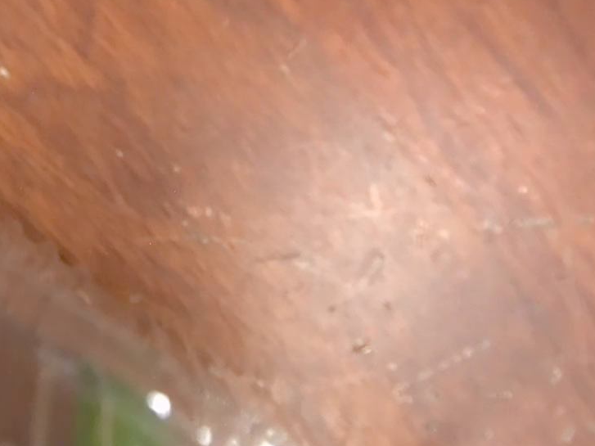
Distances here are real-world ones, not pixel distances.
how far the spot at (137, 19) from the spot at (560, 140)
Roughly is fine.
7 cm.
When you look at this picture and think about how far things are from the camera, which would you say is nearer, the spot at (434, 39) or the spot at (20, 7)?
The spot at (20, 7).
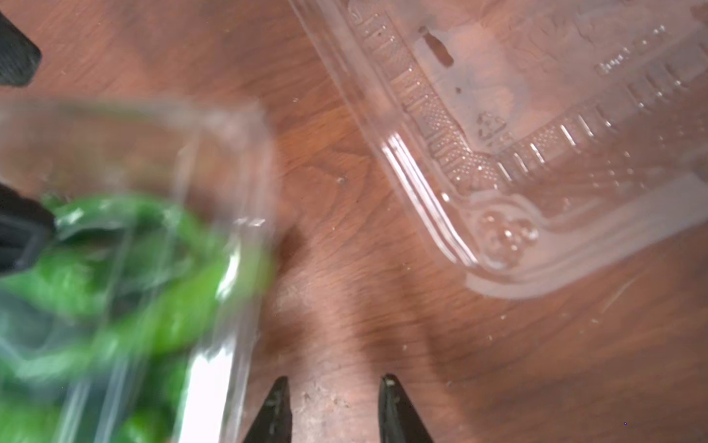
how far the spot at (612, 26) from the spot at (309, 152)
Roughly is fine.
11 cm.
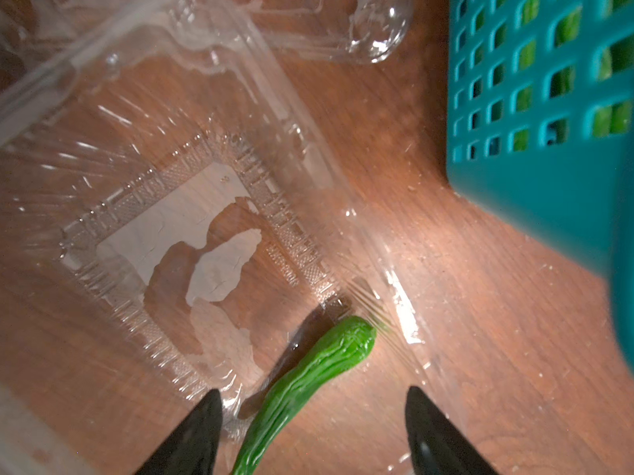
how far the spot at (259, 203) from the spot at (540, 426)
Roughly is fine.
24 cm.
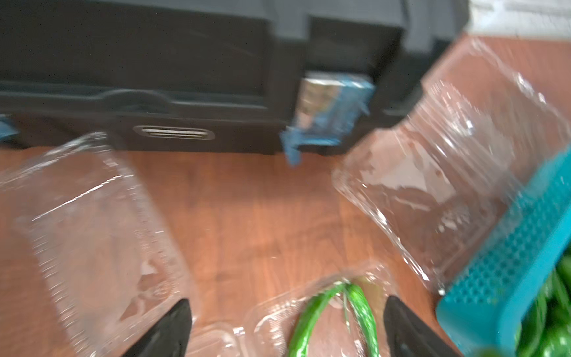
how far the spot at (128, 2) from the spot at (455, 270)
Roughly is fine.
35 cm.
